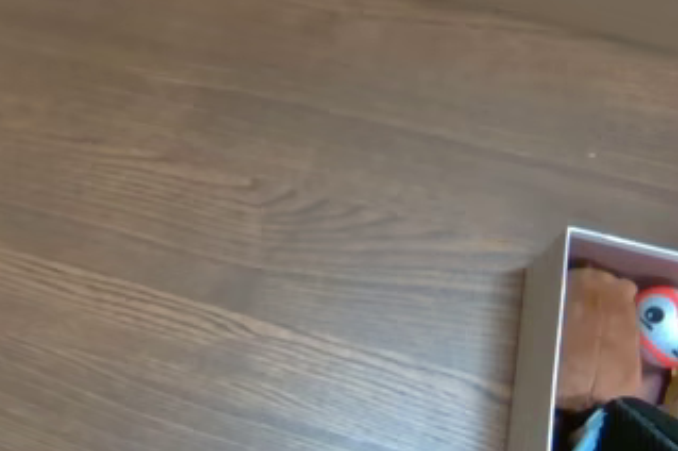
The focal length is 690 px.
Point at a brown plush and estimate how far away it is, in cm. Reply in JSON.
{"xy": [598, 341], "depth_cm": 47.9}
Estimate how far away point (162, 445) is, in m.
0.525
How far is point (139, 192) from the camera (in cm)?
62.1
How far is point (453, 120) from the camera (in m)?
0.657
